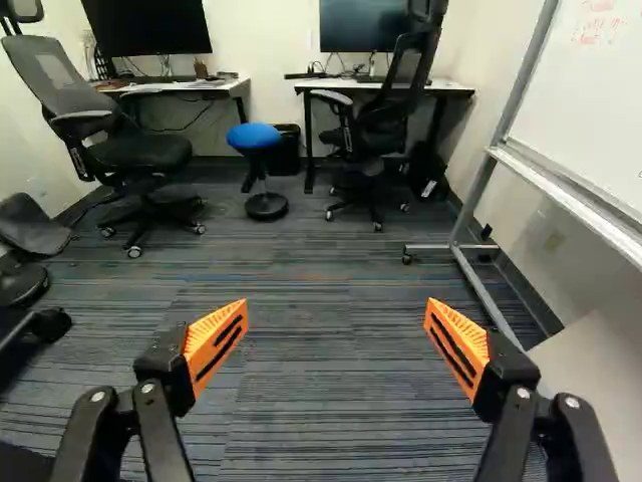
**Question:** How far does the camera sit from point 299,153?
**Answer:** 7.6 ft.

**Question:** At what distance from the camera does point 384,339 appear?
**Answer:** 3.5 ft.

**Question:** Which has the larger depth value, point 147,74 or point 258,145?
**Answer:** Point 147,74.

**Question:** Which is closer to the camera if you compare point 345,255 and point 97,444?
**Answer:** Point 97,444.

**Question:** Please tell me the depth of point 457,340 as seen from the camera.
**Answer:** 0.4 ft.

